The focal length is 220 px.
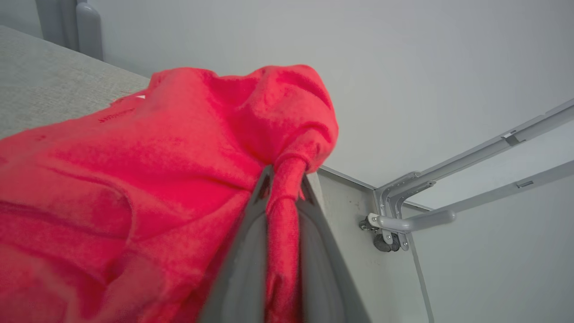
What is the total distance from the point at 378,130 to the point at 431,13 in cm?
33.4

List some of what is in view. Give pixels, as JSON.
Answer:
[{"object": "grey bracket", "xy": [393, 202]}]

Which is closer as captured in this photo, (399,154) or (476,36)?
(476,36)

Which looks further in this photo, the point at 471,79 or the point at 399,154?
the point at 399,154

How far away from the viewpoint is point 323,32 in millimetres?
447

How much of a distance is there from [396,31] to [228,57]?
0.36 meters

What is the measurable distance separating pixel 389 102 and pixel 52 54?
2.109 ft

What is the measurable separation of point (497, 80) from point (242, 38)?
0.62 metres

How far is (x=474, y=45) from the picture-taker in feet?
1.52

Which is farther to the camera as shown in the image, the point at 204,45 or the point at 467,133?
the point at 467,133

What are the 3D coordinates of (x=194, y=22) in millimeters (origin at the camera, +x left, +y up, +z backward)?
(181, 268, -428)

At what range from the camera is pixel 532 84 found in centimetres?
50.7

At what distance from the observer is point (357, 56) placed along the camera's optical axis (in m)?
0.49

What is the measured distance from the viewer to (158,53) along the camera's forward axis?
1.570 feet

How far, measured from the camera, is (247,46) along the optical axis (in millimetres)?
469

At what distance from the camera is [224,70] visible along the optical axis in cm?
51.5

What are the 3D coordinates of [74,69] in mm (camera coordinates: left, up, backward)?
(203, 85, -202)

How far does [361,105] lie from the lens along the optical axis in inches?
23.81
